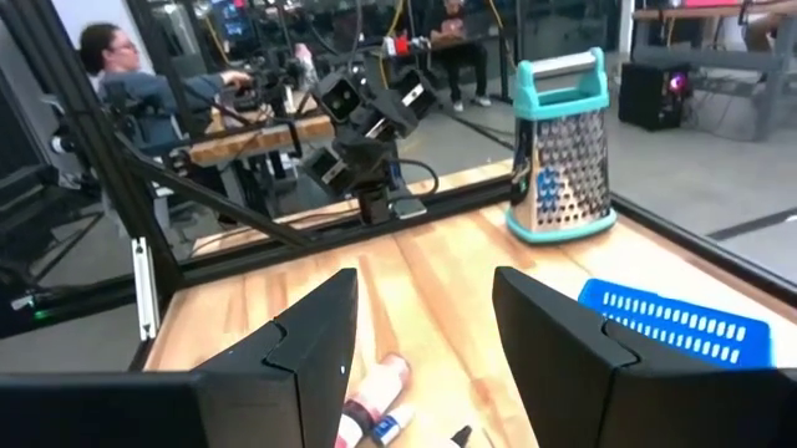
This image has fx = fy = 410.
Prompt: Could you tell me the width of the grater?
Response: Roughly 0.125 m

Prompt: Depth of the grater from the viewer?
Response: Roughly 0.580 m

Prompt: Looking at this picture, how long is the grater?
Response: Roughly 0.249 m

